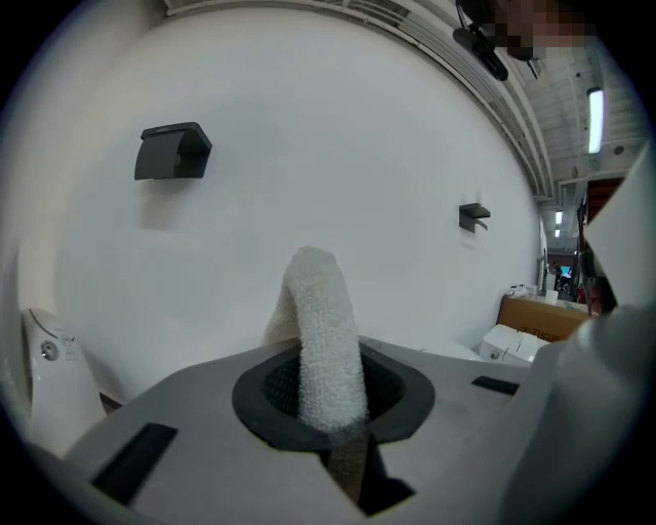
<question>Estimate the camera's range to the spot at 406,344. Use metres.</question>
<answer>0.543</answer>
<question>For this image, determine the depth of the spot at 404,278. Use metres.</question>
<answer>0.525</answer>
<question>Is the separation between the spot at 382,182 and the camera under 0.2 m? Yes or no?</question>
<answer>no</answer>
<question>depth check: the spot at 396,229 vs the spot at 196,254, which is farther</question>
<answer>spot at 396,229</answer>
